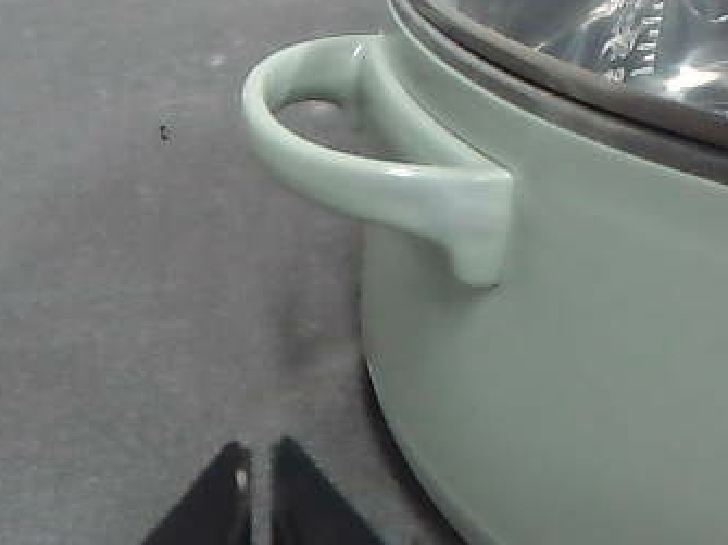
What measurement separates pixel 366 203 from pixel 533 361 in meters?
0.045

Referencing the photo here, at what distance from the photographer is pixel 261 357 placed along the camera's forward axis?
1.095ft

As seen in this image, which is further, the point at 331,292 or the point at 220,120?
the point at 220,120

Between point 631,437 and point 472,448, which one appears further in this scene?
point 472,448

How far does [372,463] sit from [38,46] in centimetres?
38.5

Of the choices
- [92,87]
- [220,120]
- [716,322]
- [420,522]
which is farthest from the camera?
[92,87]

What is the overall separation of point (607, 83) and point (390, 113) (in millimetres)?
58

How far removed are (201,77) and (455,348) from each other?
0.351 meters

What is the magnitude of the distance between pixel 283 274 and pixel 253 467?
25.6cm

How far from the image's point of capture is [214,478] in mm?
116

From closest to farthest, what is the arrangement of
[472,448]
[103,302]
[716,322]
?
[716,322] < [472,448] < [103,302]

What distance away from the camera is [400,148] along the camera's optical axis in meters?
0.204

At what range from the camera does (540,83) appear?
0.170 metres

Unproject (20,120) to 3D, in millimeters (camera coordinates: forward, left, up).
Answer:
(483, 173, 77)

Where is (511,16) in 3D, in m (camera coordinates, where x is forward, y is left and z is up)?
(0.290, -0.043, 0.075)

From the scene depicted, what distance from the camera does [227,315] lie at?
0.352 meters

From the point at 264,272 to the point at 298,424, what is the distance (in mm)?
83

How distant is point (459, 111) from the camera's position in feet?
0.612

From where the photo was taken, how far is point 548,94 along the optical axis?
0.169 meters

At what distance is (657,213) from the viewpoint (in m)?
0.160

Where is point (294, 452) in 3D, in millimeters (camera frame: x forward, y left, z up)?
(124, 9, -23)

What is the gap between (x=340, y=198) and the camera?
185 mm

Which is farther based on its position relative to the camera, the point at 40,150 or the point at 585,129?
the point at 40,150
